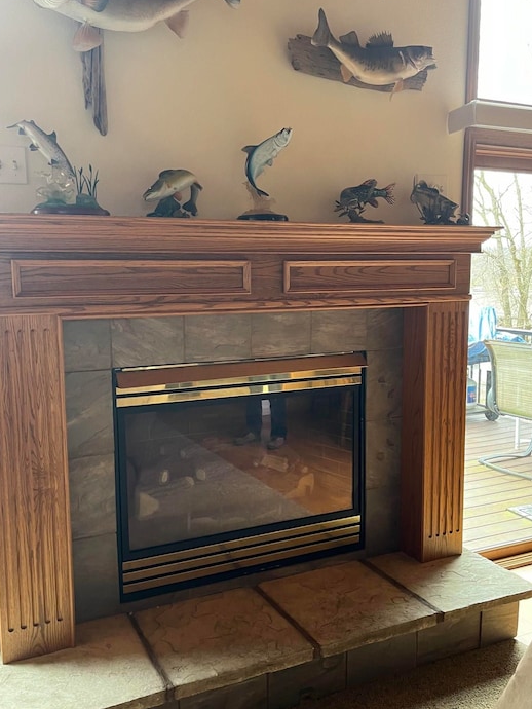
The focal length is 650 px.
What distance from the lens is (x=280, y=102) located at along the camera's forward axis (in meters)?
2.18

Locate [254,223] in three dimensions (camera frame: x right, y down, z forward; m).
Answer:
(-0.03, -0.38, 1.90)

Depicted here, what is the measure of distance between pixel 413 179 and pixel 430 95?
0.32m

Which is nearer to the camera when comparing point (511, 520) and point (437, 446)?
point (437, 446)

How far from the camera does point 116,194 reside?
77.2 inches

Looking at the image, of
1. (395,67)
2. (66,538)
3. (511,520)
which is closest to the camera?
(66,538)

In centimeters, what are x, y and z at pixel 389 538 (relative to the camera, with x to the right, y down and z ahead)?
(49, 73, 257)

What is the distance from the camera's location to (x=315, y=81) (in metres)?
2.22

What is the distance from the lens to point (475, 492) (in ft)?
9.91

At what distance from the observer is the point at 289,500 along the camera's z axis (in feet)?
7.86

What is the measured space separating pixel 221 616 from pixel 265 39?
6.11ft

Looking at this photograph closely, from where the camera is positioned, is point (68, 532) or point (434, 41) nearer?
point (68, 532)

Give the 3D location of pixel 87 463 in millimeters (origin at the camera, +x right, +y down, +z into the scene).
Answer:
(-550, 338, 2001)

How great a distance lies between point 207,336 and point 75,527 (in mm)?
727

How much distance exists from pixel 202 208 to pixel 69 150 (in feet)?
1.43

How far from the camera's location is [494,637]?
2.34 meters

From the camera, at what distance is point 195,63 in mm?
2031

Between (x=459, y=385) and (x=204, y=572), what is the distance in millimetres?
1173

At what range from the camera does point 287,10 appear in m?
2.15

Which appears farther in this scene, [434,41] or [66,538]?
[434,41]

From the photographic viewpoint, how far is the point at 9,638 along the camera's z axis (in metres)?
1.80

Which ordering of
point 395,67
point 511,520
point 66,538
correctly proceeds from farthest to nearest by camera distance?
point 511,520 → point 395,67 → point 66,538

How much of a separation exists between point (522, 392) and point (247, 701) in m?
1.88
